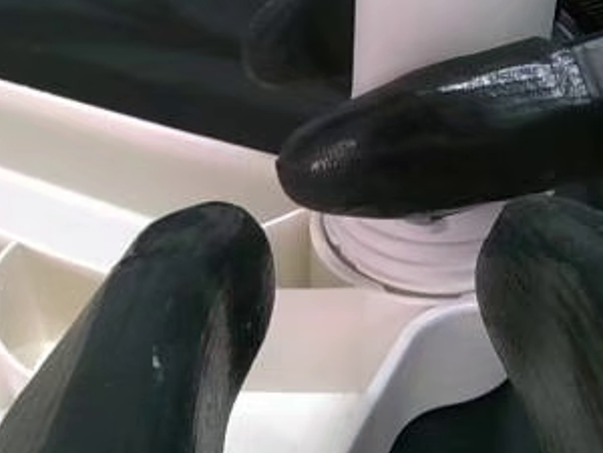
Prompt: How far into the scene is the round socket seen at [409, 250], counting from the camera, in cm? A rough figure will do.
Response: roughly 15 cm

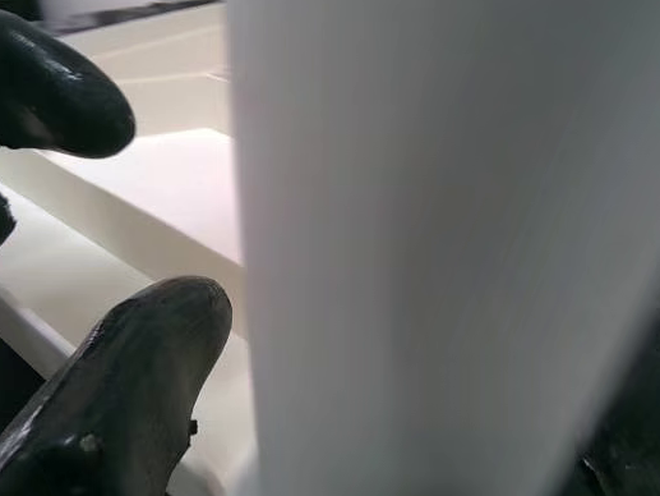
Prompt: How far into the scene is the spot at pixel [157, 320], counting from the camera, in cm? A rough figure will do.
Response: roughly 7 cm

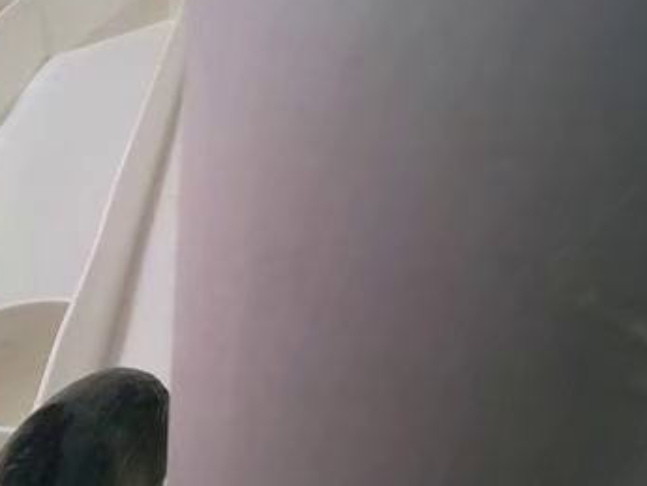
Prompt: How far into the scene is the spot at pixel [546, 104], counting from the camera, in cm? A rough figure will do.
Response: roughly 5 cm

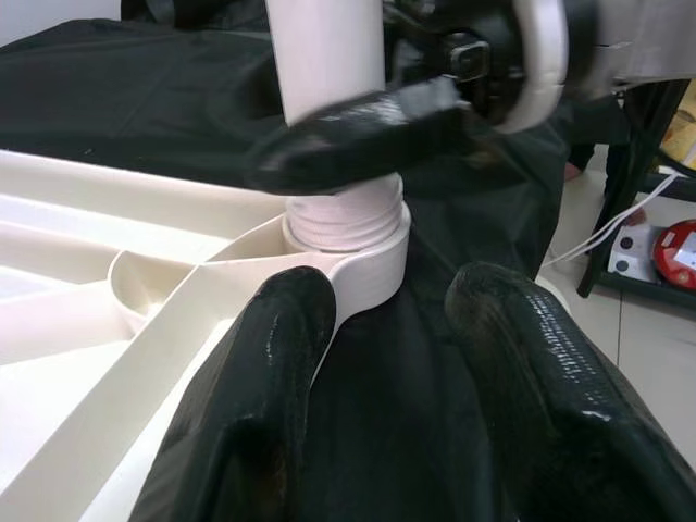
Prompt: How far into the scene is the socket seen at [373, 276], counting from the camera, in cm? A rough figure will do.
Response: roughly 18 cm

